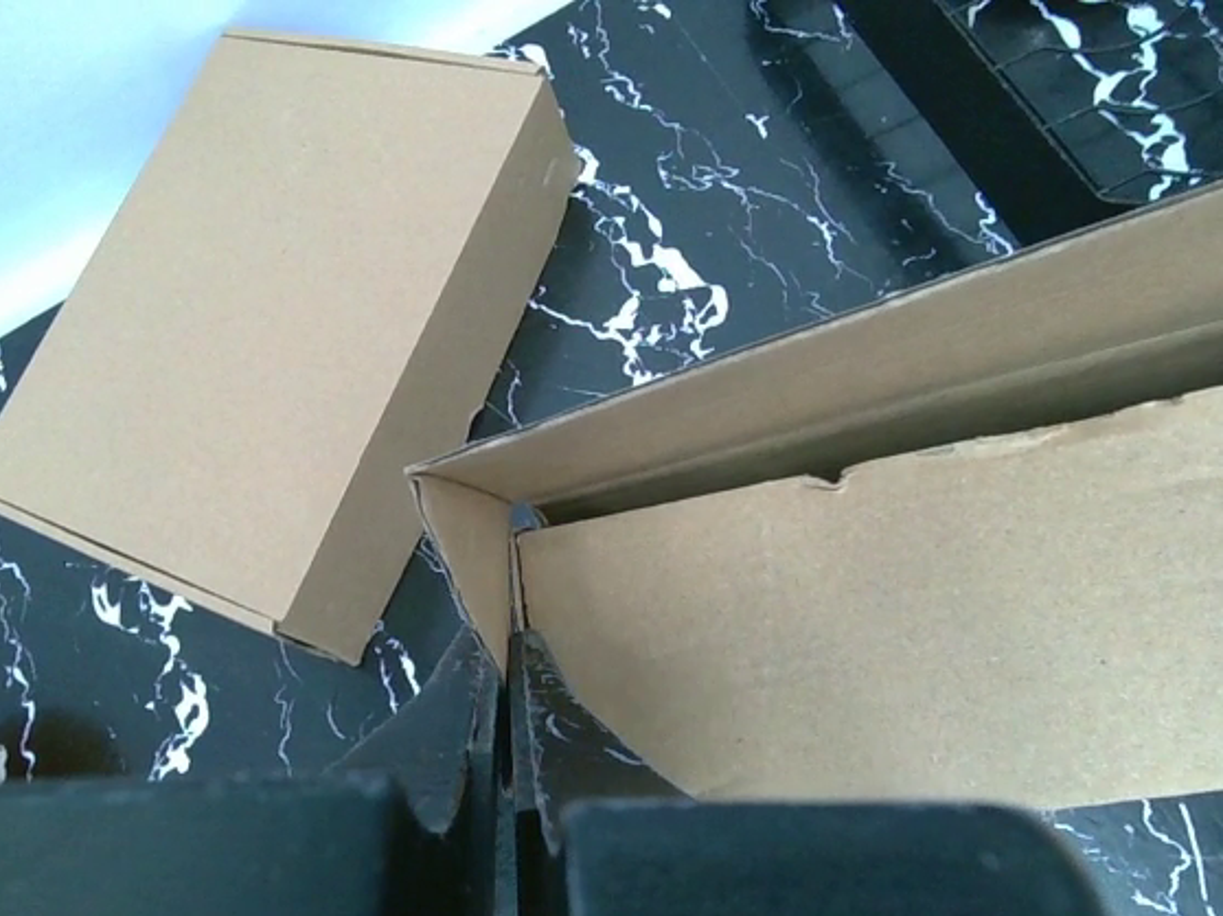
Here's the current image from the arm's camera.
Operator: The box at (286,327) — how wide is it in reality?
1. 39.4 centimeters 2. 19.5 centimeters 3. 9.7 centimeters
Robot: 2
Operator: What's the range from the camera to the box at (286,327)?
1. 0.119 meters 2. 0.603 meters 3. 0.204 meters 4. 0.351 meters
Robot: 4
